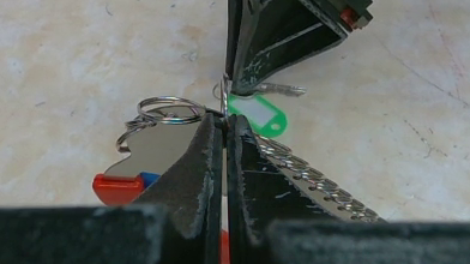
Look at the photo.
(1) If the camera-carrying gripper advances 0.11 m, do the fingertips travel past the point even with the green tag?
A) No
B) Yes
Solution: B) Yes
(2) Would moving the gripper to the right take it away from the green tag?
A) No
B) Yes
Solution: A) No
